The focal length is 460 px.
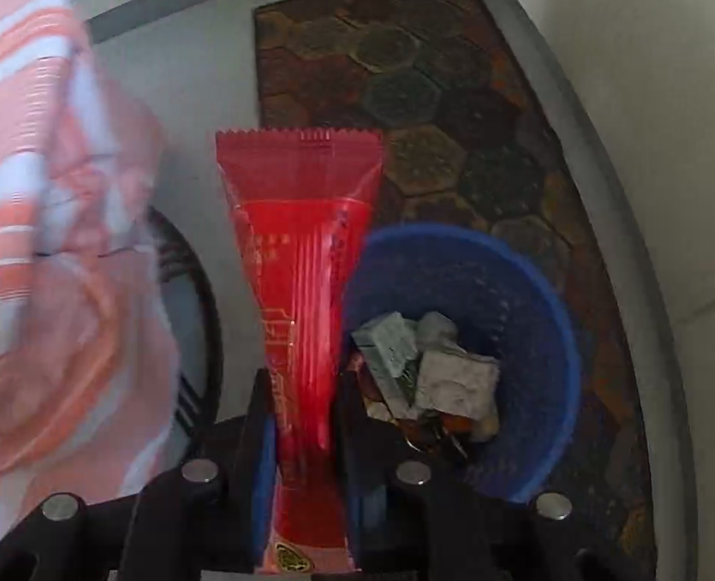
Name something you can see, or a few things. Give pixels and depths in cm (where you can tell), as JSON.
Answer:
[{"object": "long red snack wrapper", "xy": [302, 283], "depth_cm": 8.2}, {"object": "dark patterned rug", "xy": [424, 81], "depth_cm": 73.3}, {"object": "blue bin", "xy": [469, 342]}]

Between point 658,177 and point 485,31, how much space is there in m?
0.49

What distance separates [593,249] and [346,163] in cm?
63.6

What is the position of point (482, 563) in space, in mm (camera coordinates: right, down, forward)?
(18, 38, 54)

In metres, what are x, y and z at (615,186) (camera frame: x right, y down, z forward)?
(0.398, -0.149, 0.608)

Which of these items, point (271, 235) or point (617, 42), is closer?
point (271, 235)

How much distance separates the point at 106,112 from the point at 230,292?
360 millimetres

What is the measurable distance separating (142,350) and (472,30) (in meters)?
0.80

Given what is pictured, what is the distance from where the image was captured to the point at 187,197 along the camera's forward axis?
71.7 centimetres

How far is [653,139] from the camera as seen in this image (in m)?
0.44

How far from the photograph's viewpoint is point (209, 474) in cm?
6.9

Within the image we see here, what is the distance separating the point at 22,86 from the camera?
214 millimetres

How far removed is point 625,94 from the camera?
1.525 feet

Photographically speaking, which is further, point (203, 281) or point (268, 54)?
point (268, 54)

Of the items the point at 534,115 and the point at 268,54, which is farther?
the point at 268,54

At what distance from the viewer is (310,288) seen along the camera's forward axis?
8.2 centimetres

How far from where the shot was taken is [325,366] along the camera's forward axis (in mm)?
84

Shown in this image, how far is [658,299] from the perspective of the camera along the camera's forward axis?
1.807 feet
